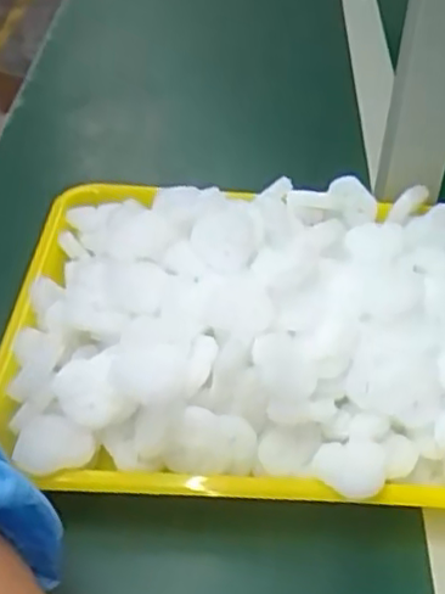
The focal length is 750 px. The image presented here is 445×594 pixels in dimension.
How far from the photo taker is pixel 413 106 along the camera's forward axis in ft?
2.650

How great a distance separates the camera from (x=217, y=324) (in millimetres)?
399

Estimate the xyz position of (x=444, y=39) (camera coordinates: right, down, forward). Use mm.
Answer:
(192, -221, 660)

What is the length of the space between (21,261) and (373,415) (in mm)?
252

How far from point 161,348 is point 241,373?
0.043 m

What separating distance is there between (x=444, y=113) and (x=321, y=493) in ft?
1.837

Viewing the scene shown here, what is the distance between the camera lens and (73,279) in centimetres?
44.2

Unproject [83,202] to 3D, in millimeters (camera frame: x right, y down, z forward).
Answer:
(-91, -61, 514)

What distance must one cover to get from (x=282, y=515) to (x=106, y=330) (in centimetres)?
13.6

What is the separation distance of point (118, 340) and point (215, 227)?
89 millimetres

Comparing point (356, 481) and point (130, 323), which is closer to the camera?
point (356, 481)

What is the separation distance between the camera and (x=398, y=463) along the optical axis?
0.363 metres

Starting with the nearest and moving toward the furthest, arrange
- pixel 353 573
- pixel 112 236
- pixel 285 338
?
pixel 353 573
pixel 285 338
pixel 112 236

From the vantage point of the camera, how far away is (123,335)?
405mm

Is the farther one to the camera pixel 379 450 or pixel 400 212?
pixel 400 212

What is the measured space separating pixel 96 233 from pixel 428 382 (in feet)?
0.731

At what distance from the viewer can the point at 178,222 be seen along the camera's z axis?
44.9 cm

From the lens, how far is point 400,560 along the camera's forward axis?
351mm

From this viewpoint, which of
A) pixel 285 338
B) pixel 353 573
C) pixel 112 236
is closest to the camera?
pixel 353 573

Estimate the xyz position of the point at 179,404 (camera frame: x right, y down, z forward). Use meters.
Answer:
(-0.021, 0.053, 0.372)

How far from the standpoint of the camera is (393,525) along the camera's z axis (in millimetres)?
354

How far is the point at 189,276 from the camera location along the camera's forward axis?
1.381 feet

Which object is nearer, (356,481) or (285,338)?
(356,481)
